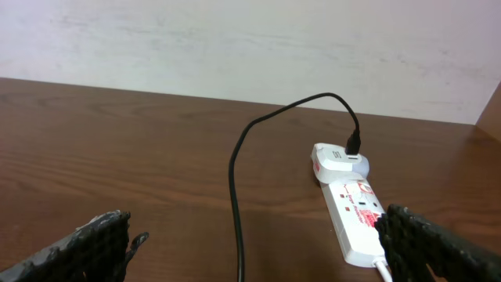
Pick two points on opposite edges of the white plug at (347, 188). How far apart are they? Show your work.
True span ≈ 15.9 cm
Edges: (334, 145), (373, 266)
Span in the image = √((373 - 334)² + (266 - 145)²) = 127 px
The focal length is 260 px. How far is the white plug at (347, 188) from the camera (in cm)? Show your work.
Depth = focal length · true span / span in the image = 260 · 15.9 / 127 = 32.6 cm
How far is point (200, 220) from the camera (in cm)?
30.3
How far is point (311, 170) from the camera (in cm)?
40.6
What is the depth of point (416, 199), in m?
0.367
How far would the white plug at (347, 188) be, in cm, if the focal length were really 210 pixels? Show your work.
Depth = focal length · true span / span in the image = 210 · 15.9 / 127 = 26.3 cm
